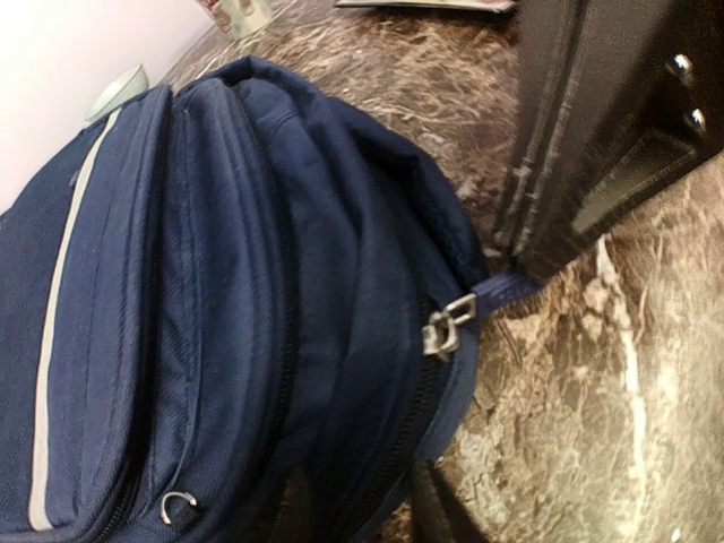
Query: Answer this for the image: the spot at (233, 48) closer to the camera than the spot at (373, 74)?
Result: no
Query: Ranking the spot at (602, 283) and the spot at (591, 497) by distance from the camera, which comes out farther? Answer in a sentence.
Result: I'd go with the spot at (602, 283).
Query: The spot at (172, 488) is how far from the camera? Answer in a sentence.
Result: That's 8.0 cm.
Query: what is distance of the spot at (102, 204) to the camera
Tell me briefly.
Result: Depth: 12.8 cm.
